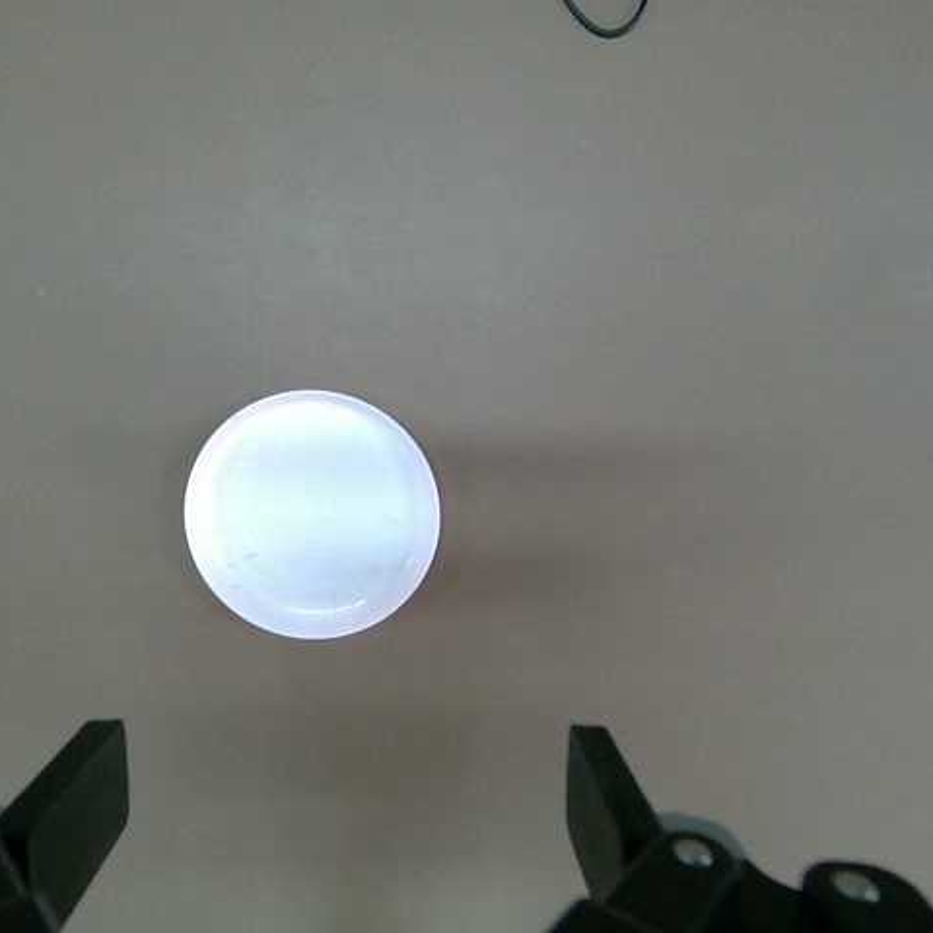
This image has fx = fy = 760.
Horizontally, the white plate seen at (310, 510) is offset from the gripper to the left.
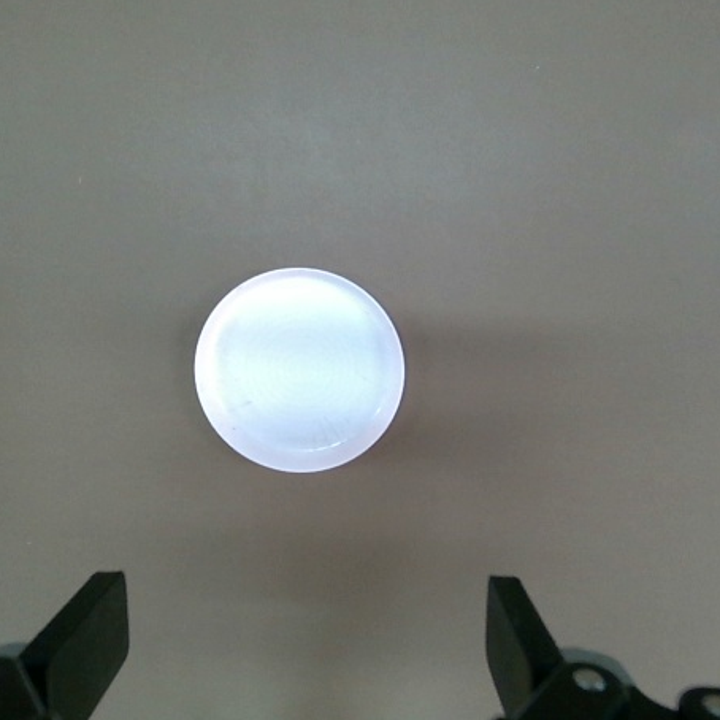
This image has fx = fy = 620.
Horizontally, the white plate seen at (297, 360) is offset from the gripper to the left.
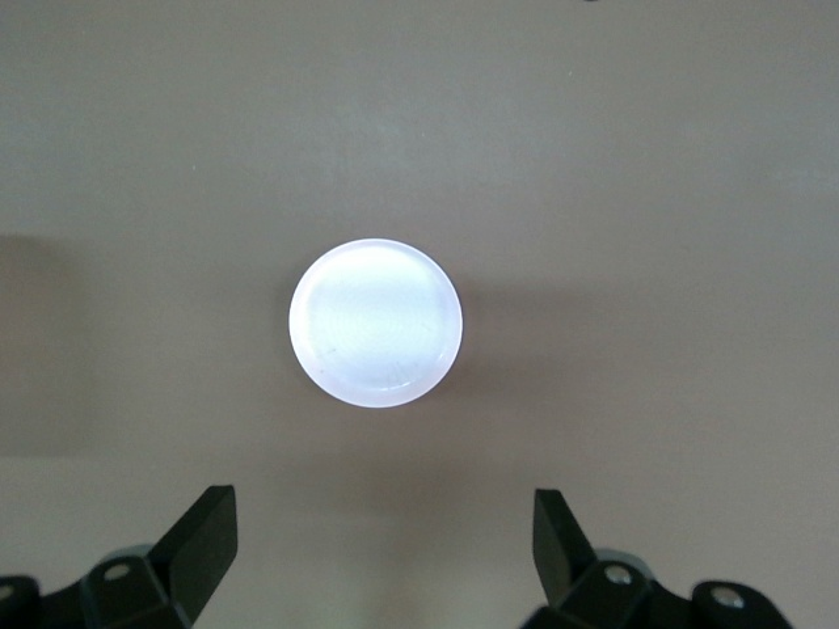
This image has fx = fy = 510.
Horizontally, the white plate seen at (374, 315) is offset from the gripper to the left.
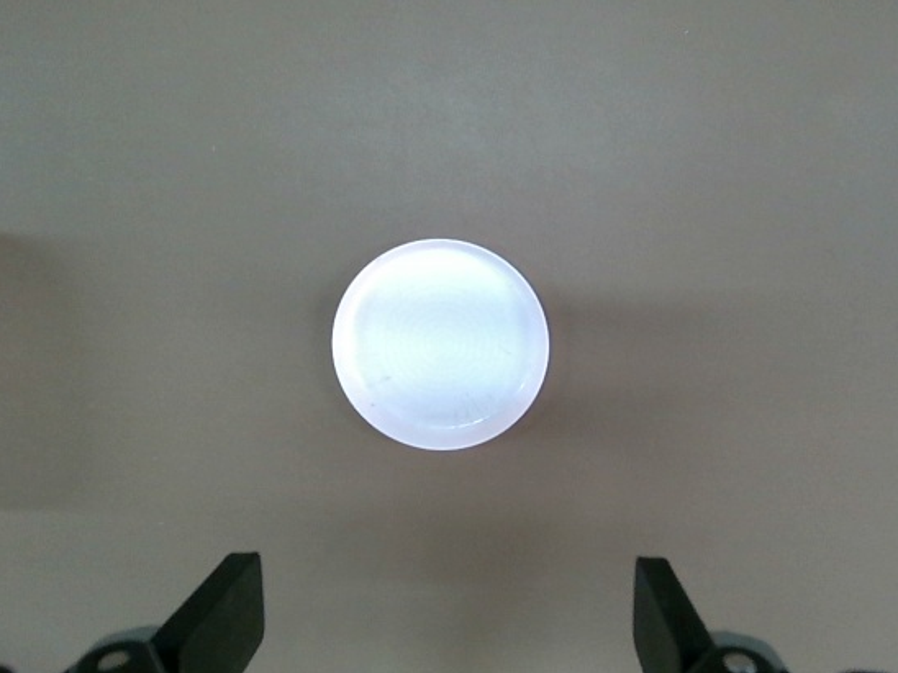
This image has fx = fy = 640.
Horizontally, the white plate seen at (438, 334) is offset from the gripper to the left.
